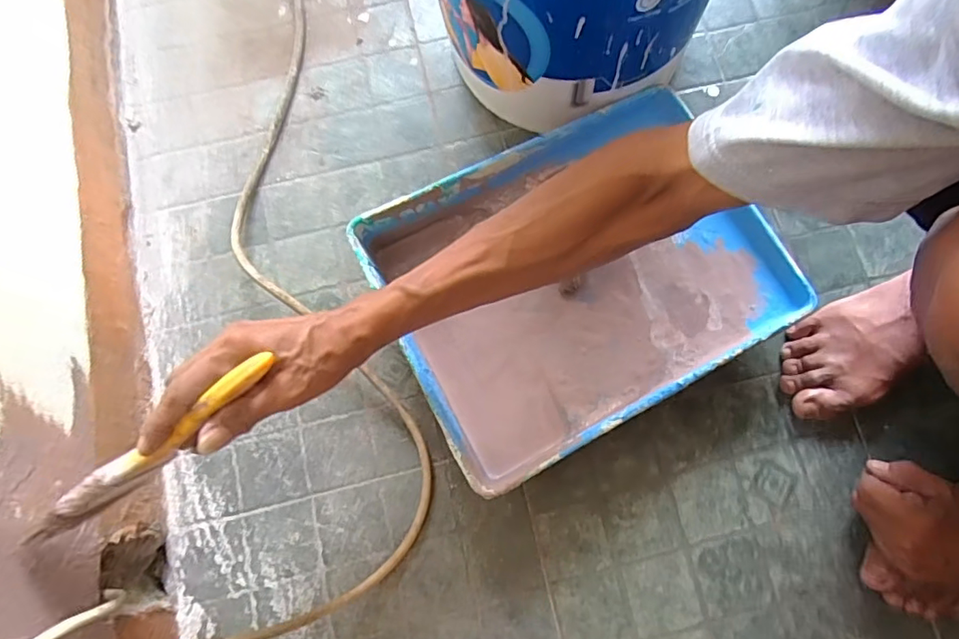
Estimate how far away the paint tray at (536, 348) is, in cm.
51.7
